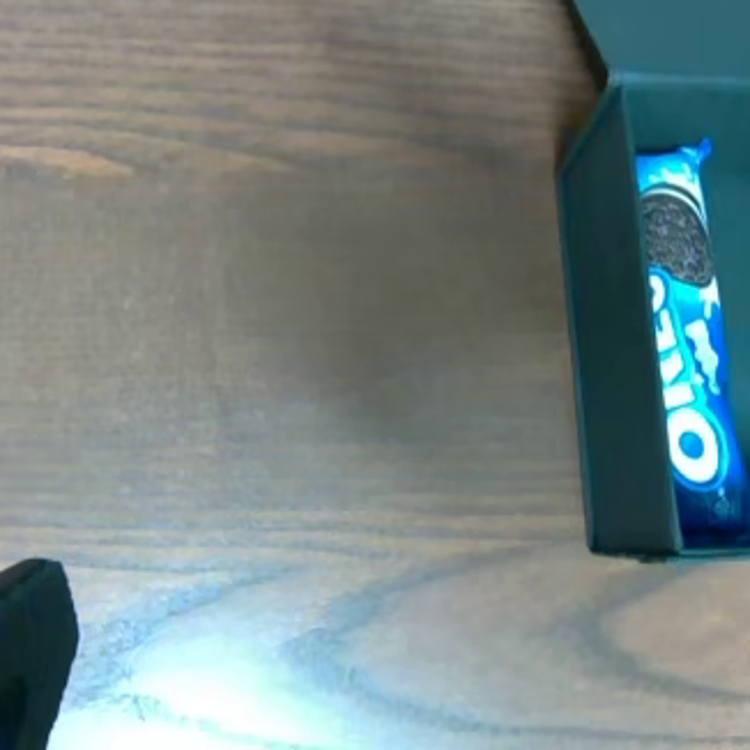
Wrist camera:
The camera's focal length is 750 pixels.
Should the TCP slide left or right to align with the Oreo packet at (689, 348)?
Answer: right
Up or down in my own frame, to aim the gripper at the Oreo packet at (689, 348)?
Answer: down
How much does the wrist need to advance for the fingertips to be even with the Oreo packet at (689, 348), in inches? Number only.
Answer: 8.1
